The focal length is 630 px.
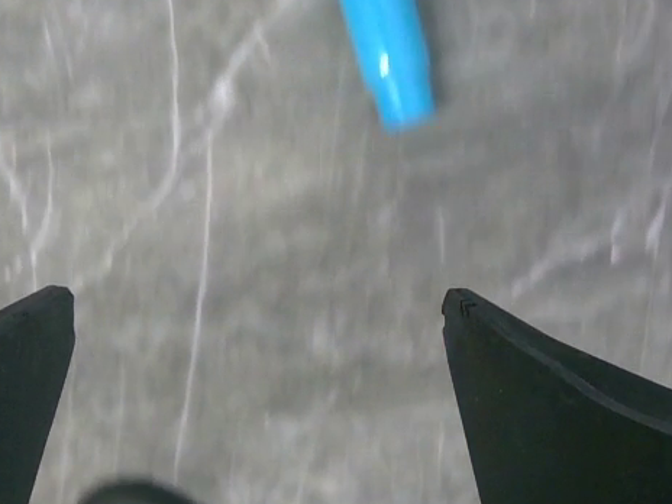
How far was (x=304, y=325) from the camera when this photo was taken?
0.340 meters

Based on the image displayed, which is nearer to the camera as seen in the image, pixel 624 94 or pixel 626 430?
pixel 626 430

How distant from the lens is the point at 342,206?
0.322 m

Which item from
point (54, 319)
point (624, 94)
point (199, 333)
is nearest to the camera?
point (54, 319)

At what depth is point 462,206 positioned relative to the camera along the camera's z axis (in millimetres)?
312

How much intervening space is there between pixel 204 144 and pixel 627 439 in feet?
0.934

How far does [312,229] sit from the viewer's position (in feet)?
1.074

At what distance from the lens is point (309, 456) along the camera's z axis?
357 mm

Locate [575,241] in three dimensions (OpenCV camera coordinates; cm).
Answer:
(11.2, -0.6, 30.7)

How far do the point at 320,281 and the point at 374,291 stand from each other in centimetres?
2.8

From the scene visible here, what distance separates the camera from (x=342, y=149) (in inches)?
12.42

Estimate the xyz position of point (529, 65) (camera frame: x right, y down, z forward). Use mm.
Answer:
(88, -86, 293)

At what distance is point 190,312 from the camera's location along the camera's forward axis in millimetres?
350

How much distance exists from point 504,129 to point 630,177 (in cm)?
6.0

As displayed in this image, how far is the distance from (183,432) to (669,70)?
31.2cm

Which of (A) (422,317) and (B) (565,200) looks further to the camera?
(A) (422,317)

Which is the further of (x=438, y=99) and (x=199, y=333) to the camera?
(x=199, y=333)

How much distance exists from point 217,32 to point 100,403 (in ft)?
0.749

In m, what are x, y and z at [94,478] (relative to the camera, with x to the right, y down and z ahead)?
(-0.151, 0.141, 0.386)

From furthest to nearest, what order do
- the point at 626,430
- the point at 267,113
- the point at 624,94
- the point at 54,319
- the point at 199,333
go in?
1. the point at 199,333
2. the point at 267,113
3. the point at 624,94
4. the point at 54,319
5. the point at 626,430

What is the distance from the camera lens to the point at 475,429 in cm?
12.9

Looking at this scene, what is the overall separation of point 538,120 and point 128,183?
214 mm

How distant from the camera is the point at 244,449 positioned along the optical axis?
36.3 cm
